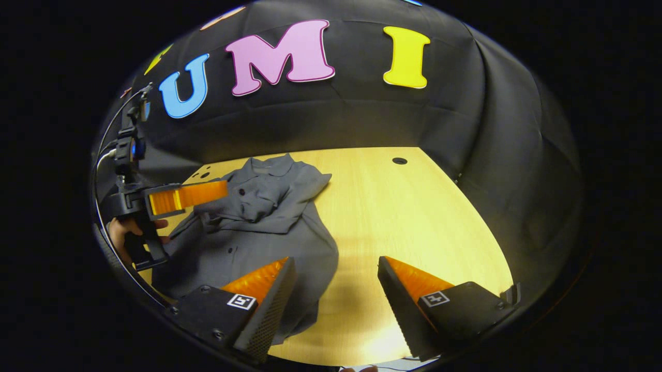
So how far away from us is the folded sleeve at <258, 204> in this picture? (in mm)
about 381 mm

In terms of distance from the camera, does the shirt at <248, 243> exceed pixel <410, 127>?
no

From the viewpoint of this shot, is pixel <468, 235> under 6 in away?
no

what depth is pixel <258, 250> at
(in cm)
about 28.6 cm

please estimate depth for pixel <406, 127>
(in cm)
about 55.2 cm

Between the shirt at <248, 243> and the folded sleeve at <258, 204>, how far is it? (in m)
about 0.118 m

